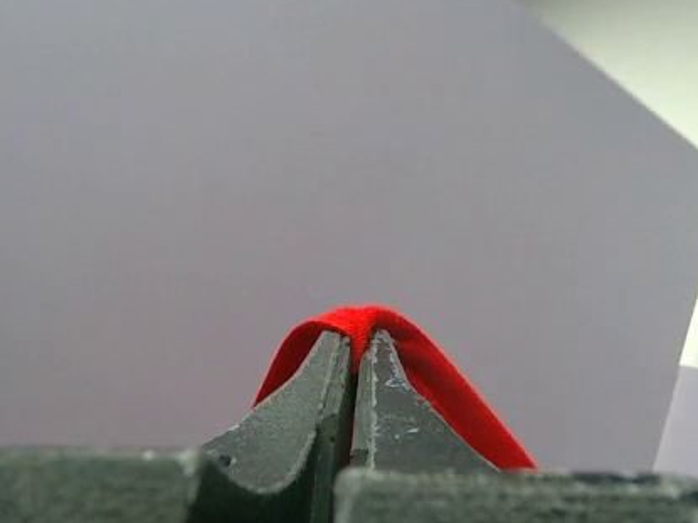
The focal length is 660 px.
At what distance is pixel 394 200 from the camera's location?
0.73 meters

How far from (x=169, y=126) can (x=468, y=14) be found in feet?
1.22

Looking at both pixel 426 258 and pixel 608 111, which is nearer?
pixel 426 258

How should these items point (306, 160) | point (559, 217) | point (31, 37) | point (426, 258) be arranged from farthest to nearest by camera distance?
point (559, 217)
point (426, 258)
point (306, 160)
point (31, 37)

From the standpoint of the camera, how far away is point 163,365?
644 mm

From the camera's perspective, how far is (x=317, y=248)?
0.70m

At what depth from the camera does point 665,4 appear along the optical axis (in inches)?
57.62

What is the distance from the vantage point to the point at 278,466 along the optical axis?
0.240 ft

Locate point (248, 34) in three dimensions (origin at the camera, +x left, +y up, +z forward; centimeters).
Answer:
(9.8, 22.2, 65.0)

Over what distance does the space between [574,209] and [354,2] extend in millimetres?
392

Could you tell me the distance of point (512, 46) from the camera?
787 millimetres

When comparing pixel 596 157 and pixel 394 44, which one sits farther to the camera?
pixel 596 157

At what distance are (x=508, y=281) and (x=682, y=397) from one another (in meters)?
0.45

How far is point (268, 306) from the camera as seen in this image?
0.68 m

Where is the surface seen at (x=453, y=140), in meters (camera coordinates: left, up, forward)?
(-0.122, 0.141, 0.762)

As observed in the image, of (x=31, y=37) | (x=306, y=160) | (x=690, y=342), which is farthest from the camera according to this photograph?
(x=690, y=342)

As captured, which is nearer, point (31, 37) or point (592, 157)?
point (31, 37)

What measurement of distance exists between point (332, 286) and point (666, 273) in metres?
0.55

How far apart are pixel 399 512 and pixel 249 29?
0.67 metres

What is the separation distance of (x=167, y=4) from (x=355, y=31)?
0.633 feet

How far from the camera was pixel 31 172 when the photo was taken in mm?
581

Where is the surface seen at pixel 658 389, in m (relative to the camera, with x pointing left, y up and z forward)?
(-0.470, -0.194, 0.969)

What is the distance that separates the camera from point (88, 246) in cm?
60.6
